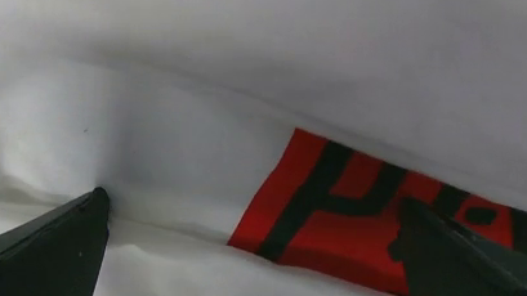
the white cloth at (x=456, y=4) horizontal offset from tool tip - 4.9 centimetres to the right
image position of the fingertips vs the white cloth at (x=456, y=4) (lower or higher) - lower
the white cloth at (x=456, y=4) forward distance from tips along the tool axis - 1.9 centimetres
